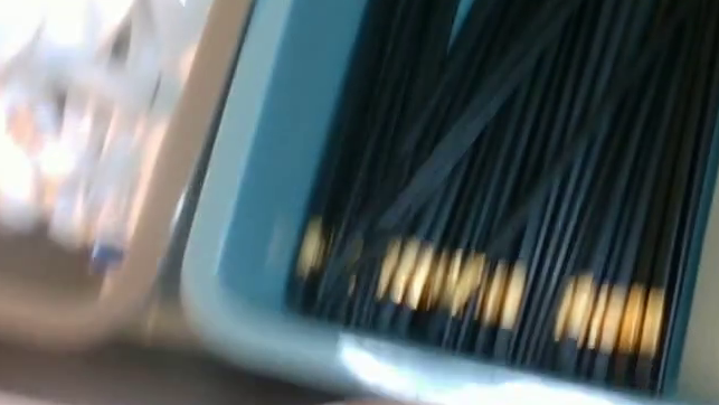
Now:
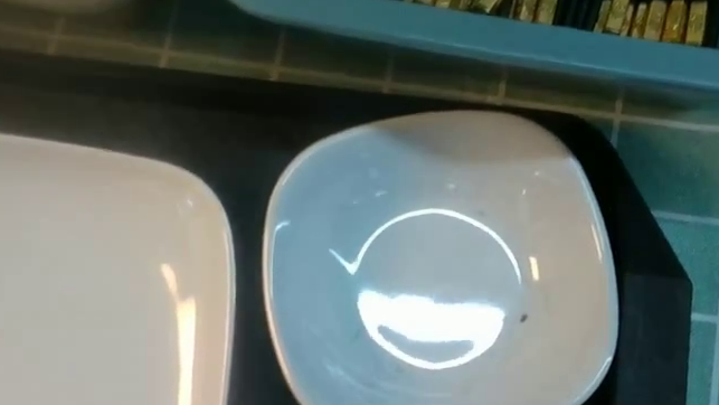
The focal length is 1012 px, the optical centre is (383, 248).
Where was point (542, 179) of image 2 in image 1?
out of view
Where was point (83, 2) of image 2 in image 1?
[70, 340]
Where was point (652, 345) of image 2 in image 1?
out of view
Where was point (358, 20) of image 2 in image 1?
[326, 371]
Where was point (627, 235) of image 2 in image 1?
out of view
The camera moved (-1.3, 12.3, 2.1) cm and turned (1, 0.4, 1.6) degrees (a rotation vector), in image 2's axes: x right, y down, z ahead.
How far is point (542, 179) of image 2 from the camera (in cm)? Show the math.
Same point in image 1: out of view, so can't triangulate
Depth ≈ 37.8 cm
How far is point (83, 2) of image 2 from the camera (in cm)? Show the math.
Same point in image 1: (70, 340)
Lens distortion: small
With the camera's turn undone = (70, 340) rotated by (-1, -0.4, -1.6) degrees = (65, 367)
Parallax in y = 367 - 2 = 365 px
Pixels from centre = 367 - 248 = 119 px
Depth = (focal length · move down - pixels from centre · move ahead) / parallax = (1012 · 12.3 - 119 · 2.1) / 365 = (12447.6 - 249.9) / 365 = 12197.7 / 365 = 33.4 cm
